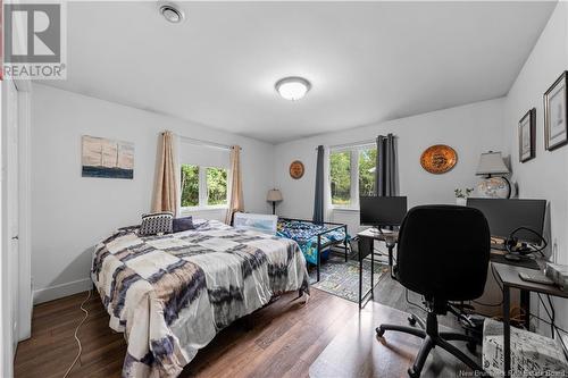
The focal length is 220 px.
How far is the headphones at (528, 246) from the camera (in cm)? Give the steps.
Endpoints: (504, 242), (547, 242)
Actual span ≈ 31.5 cm
Span in the image = 547 - 504 = 43 px
Depth = focal length * actual span / span in the image = 220 * 31.5 / 43 = 161.2 cm
